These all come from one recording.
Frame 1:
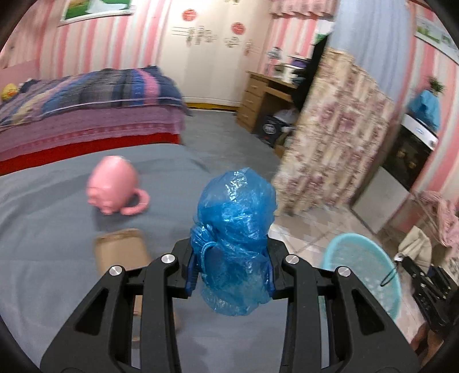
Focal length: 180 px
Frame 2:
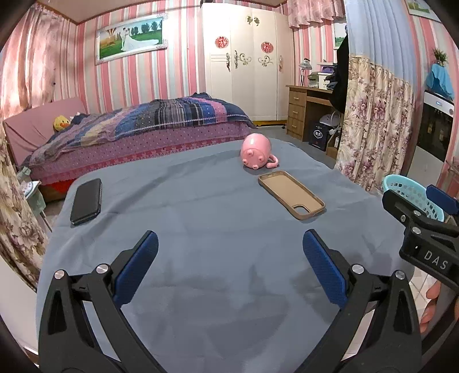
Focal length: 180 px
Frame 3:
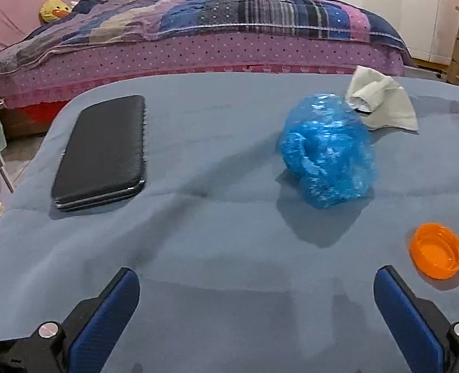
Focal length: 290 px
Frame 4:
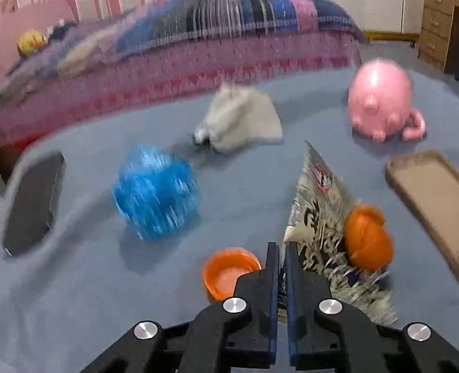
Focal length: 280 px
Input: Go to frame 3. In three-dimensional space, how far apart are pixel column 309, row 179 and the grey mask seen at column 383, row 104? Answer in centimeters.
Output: A straight line from pixel column 309, row 179 to the grey mask seen at column 383, row 104 would be 15.6 centimeters long.
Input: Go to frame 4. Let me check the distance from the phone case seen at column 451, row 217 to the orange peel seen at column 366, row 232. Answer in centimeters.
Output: The 3D distance between the phone case seen at column 451, row 217 and the orange peel seen at column 366, row 232 comes to 11.0 centimeters.
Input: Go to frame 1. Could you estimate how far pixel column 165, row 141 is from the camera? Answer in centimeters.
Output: In camera coordinates, pixel column 165, row 141 has a depth of 113.5 centimeters.
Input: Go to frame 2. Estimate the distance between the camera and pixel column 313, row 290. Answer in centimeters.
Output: From where the picture was taken, pixel column 313, row 290 is about 17.0 centimeters away.
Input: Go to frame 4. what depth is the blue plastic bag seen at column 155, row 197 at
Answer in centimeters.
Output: The estimated depth of the blue plastic bag seen at column 155, row 197 from the camera is 22.6 centimeters.
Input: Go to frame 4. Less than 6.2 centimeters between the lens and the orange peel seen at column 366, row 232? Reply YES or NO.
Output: NO
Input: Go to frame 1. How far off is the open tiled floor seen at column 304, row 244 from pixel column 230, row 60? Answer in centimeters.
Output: A string stretched from pixel column 230, row 60 to the open tiled floor seen at column 304, row 244 would measure 252.3 centimeters.
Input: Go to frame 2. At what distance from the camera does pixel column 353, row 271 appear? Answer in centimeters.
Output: Looking through the camera, pixel column 353, row 271 is about 5.9 centimeters away.
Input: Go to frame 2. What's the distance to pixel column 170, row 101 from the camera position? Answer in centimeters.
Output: The distance from the camera to pixel column 170, row 101 comes out to 194.7 centimeters.
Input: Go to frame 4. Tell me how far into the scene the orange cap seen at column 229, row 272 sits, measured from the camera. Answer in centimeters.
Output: The z-distance from the camera to the orange cap seen at column 229, row 272 is 20.1 centimeters.
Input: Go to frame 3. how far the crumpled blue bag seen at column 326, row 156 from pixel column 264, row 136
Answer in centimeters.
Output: The straight-line distance between the crumpled blue bag seen at column 326, row 156 and pixel column 264, row 136 is 8.6 centimeters.
